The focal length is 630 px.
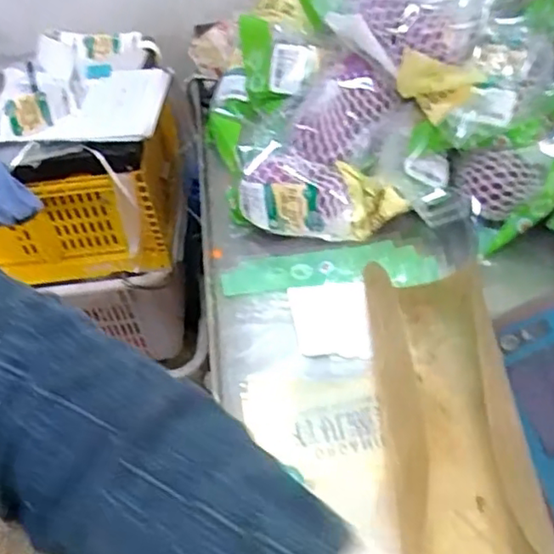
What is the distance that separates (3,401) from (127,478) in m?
0.064

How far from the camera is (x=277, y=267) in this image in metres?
0.736

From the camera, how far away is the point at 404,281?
718 millimetres

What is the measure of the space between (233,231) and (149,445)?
0.581 meters

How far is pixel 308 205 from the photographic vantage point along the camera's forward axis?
2.396ft

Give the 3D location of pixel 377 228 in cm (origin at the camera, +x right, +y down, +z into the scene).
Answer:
(11.9, -5.8, 73.7)

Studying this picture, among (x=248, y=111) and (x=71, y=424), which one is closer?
(x=71, y=424)

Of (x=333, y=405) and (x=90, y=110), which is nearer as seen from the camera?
(x=333, y=405)

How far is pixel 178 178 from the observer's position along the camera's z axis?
1.363 metres

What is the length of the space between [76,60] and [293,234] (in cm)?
65.1

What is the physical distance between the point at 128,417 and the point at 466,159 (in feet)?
1.994

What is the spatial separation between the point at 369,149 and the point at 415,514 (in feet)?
1.508

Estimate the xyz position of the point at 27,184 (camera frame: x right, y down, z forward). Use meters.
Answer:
(-0.412, -0.153, 1.038)

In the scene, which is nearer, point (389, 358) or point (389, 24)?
point (389, 358)

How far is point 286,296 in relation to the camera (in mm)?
698

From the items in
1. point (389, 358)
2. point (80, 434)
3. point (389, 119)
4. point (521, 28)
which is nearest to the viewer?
point (80, 434)

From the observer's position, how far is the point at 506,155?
2.359 feet

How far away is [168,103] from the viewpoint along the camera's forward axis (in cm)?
126.1

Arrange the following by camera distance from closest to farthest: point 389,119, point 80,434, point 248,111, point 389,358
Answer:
point 80,434 < point 389,358 < point 389,119 < point 248,111

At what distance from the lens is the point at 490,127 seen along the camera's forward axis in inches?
27.49

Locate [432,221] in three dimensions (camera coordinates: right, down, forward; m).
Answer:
(0.175, -0.063, 0.703)

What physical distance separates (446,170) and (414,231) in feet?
0.285

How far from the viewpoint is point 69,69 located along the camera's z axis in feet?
3.642
